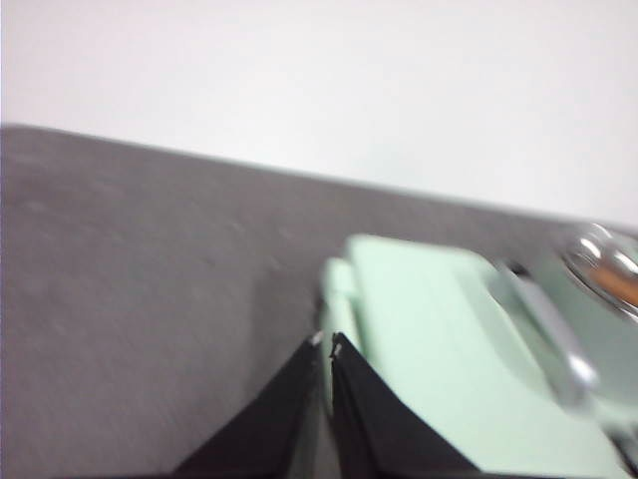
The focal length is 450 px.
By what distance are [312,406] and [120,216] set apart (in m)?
0.528

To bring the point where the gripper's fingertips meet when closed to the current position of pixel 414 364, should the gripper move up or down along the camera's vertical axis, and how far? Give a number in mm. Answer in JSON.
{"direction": "down", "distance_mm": 63}

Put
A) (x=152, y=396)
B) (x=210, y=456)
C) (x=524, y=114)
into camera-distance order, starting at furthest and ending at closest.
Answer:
(x=524, y=114) → (x=152, y=396) → (x=210, y=456)

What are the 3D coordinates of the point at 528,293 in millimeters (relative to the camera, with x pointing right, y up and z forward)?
(171, -46, 385)

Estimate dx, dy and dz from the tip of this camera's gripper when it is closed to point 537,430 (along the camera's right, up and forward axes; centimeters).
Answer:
(14.3, -10.0, 18.7)

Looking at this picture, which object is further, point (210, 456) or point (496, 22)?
point (496, 22)

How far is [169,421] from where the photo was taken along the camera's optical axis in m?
0.355

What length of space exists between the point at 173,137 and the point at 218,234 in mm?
238

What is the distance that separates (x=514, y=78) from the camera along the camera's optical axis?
727 millimetres

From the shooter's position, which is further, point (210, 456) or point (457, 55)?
point (457, 55)

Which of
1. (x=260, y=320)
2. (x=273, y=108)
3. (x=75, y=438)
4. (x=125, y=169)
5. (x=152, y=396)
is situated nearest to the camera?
(x=75, y=438)

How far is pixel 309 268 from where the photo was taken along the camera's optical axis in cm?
55.7

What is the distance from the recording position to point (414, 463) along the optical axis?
0.223 ft

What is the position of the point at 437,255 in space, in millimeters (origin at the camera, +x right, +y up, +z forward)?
(116, -17, 475)

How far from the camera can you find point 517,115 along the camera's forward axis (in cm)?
76.3

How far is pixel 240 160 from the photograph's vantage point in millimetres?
757

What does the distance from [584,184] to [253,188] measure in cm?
61.9

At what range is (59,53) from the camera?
0.639 meters

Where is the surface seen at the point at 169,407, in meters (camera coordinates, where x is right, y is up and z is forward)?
(-0.126, -0.134, 0.365)

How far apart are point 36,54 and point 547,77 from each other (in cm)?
76.9

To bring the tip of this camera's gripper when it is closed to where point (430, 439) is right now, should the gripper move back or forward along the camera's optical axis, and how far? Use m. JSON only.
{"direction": "back", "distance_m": 0.049}

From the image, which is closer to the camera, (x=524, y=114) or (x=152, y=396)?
(x=152, y=396)

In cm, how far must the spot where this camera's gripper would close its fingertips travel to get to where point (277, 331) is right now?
34.4

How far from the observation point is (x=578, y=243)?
458 millimetres

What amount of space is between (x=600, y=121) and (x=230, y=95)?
0.627 m

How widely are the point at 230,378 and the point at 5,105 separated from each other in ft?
1.882

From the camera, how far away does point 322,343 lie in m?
0.410
